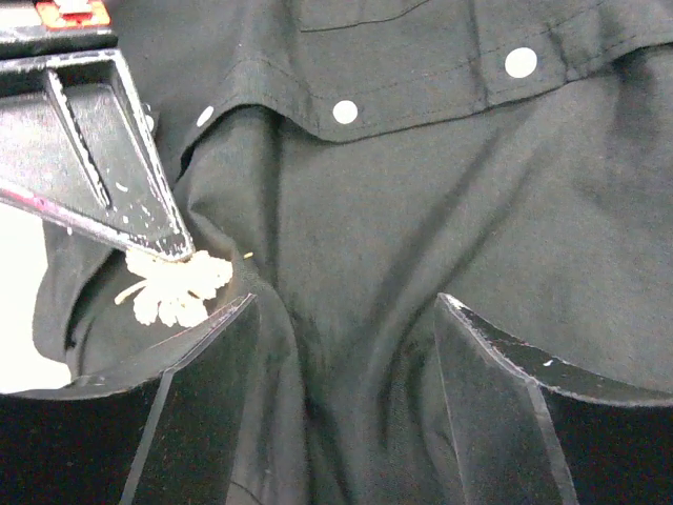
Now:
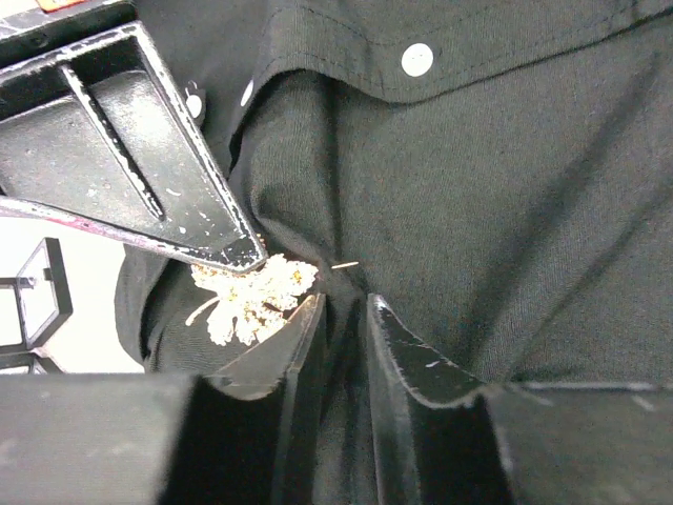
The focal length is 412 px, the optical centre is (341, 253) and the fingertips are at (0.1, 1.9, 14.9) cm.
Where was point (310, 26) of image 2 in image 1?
[268, 75]
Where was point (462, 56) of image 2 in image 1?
[378, 113]
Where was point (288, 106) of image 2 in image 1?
[242, 131]
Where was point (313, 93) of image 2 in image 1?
[264, 124]
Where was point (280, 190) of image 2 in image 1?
[219, 197]
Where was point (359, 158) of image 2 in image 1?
[294, 178]
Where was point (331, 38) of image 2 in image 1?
[283, 86]
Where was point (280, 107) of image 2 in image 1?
[234, 131]
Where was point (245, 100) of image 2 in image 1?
[202, 121]
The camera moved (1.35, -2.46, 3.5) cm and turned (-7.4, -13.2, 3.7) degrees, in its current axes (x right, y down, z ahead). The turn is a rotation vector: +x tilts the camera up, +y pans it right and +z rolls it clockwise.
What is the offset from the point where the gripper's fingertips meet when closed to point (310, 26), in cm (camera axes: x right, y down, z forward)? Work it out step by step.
In image 1: (268, 75)
Lens distortion: small
With the camera's turn undone = (268, 75) rotated by (7.4, 13.2, -3.7) degrees = (348, 14)
Parallax in x = 348 - 310 = 38 px
Pixels from centre = 348 - 341 = 7 px
Depth = (focal length * move right - pixels from centre * move ahead) / parallax = (412 * 1.35 - 7 * 3.5) / 38 = (556.2 - 24.5) / 38 = 531.7 / 38 = 14.0 cm
Right of the camera = (x - centre x) * depth / focal length = (310 - 341) * 14.0 / 412 = -1.1 cm
Down from the camera = (y - centre y) * depth / focal length = (26 - 253) * 14.0 / 412 = -7.7 cm
Offset = (right, down, depth) - fingertips = (-1.1, -7.7, 14.0) - (0.1, 1.9, 14.9) = (-1.2, -9.6, -0.9) cm
Between the fingers? no
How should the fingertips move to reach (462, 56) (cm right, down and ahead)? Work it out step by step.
In image 1: (378, 113)
Lens distortion: small, but the point shifts too little to triangulate reliably
Depth ≈ 14.3 cm
Right of the camera = (x - centre x) * depth / focal length = (462 - 341) * 14.3 / 412 = 4.2 cm
Down from the camera = (y - centre y) * depth / focal length = (56 - 253) * 14.3 / 412 = -6.8 cm
Offset = (right, down, depth) - fingertips = (4.2, -6.8, 14.3) - (0.1, 1.9, 14.9) = (4.1, -8.7, -0.6) cm
Between the fingers? no
